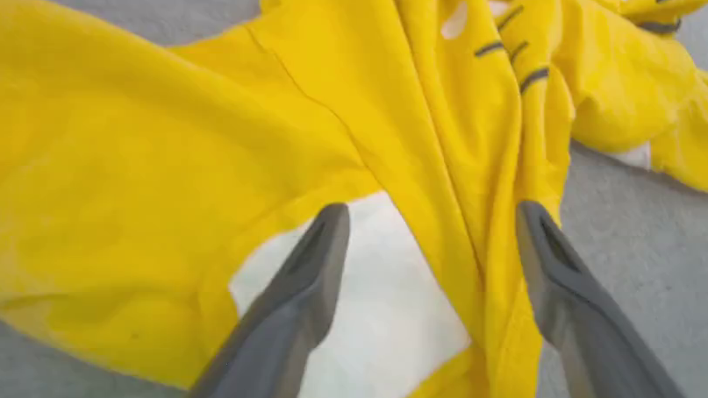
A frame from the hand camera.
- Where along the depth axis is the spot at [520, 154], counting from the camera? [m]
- approximately 0.142 m
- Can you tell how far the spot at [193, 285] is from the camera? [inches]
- approximately 5.2 in
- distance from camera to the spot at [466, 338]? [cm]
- approximately 13.7 cm
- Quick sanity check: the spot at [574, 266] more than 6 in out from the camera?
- no
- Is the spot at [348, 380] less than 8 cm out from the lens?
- no
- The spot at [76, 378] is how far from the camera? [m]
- approximately 0.113 m
